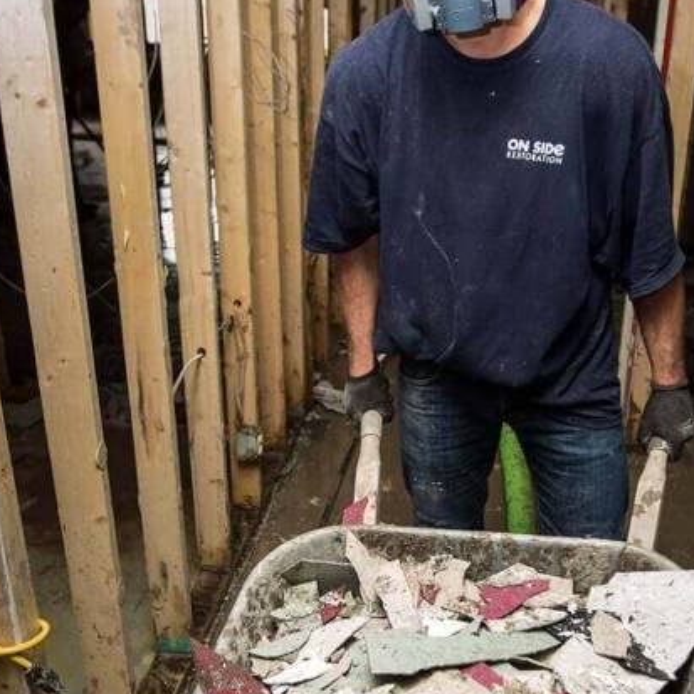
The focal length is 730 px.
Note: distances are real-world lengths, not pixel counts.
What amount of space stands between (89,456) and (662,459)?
40.5 inches

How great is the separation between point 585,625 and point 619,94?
0.84 metres

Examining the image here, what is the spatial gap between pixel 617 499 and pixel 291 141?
1705mm

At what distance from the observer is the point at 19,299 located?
464 centimetres

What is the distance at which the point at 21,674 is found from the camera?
137cm

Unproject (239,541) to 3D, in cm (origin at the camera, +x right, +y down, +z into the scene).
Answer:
(-33, 62, 248)

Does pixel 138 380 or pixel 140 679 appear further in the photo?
pixel 140 679

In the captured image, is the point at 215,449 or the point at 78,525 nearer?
the point at 78,525

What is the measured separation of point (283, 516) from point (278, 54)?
155cm

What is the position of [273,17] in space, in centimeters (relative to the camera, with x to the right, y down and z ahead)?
(-22, -101, 222)

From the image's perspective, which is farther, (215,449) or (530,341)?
(215,449)

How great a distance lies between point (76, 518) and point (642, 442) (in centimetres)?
110

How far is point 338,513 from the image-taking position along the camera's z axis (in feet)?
8.57

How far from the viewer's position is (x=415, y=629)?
1047 mm

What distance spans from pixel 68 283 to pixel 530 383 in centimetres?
84

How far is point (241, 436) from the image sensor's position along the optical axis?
2448 mm

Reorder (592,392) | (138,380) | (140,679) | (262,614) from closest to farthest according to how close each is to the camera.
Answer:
(262,614)
(592,392)
(138,380)
(140,679)

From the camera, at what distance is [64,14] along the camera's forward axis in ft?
16.0

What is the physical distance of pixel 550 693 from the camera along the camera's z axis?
955mm

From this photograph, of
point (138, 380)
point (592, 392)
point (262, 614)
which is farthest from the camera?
point (138, 380)

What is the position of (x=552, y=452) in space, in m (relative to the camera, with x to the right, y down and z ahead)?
(0.42, 0.22, 1.49)

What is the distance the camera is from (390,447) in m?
3.01

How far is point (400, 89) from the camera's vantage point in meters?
1.28
